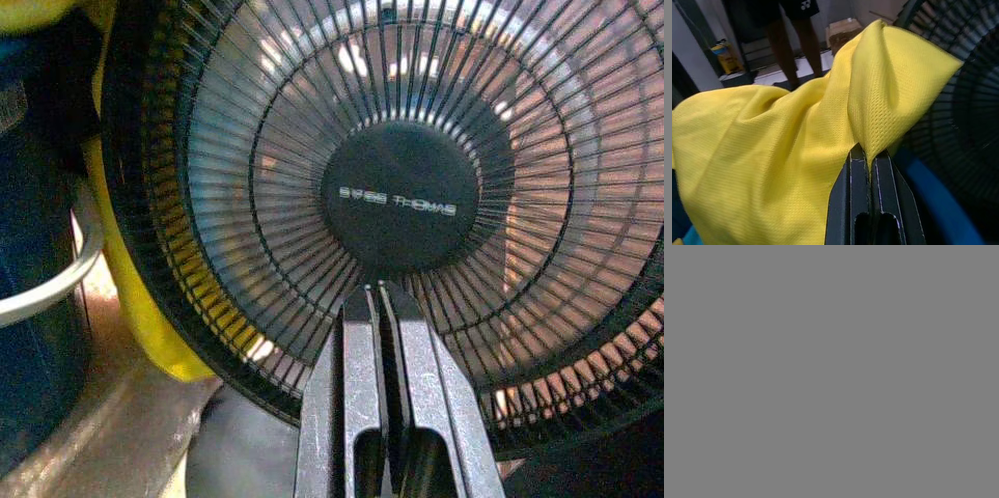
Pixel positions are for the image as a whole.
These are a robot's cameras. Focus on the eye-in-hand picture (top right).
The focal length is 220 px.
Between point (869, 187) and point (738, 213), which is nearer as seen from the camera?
point (869, 187)

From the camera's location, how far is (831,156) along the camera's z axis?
0.119m

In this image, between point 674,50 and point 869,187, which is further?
point 674,50

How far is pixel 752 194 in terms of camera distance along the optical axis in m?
0.119

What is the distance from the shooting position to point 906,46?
0.126 meters

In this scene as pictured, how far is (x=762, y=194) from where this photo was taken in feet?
0.385

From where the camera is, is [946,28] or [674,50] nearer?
[946,28]

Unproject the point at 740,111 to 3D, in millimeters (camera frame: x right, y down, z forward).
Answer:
(-66, -7, 153)

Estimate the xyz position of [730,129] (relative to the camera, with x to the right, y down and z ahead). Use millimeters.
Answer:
(-68, 4, 141)

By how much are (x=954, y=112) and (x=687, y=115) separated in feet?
0.827

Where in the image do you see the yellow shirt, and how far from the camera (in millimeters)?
[799,136], 141 millimeters

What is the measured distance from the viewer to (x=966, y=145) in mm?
241

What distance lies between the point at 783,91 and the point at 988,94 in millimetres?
211

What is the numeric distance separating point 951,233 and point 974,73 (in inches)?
6.97

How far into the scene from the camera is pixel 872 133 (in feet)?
0.296

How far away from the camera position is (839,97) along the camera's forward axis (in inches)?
5.16

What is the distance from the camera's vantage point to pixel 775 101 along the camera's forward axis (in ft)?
0.561
